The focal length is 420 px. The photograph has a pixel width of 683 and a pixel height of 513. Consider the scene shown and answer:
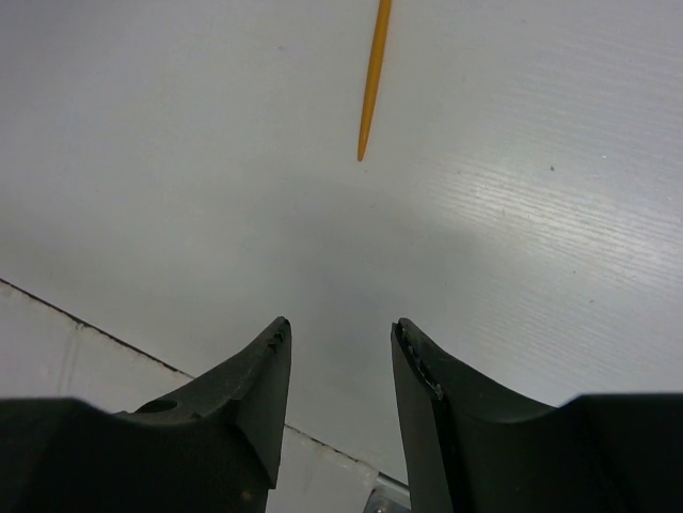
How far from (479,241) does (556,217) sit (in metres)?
0.048

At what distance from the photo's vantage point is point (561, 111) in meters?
0.251

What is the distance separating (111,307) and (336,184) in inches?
8.76

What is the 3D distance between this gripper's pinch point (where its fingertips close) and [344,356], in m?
0.159

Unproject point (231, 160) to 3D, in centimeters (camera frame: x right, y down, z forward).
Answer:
(-8.6, -7.3, 31.2)

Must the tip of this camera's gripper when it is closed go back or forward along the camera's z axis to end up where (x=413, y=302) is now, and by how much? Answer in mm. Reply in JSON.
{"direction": "forward", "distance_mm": 136}

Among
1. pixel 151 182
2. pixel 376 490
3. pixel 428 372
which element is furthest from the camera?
pixel 151 182

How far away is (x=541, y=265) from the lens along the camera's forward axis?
26.1cm

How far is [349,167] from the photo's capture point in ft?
0.947

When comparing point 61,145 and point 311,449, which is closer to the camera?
point 311,449

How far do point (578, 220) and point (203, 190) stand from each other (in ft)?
0.857

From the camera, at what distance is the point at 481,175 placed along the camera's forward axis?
266mm

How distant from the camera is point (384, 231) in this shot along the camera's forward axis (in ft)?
0.937

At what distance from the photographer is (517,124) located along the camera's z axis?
0.848 ft

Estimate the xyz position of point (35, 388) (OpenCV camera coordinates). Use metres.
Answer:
(-0.281, 0.117, 0.375)

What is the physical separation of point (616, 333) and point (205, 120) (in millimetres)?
316

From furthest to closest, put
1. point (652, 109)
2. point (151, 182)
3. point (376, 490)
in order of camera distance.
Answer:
point (151, 182), point (376, 490), point (652, 109)

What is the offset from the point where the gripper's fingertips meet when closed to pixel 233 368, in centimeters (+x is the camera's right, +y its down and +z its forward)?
(-2.4, 0.2, -5.3)

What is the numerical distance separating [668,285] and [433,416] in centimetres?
24.0

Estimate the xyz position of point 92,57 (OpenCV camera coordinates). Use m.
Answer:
(-0.207, -0.164, 0.338)

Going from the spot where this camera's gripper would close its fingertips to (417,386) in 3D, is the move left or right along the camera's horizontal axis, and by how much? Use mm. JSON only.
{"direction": "right", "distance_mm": 18}

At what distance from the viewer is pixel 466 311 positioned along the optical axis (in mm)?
275

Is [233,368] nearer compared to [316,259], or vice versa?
[233,368]

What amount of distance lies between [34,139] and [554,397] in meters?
0.457

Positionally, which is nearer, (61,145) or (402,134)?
(402,134)

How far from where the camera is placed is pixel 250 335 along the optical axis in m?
0.320

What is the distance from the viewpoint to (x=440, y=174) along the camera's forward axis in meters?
0.273
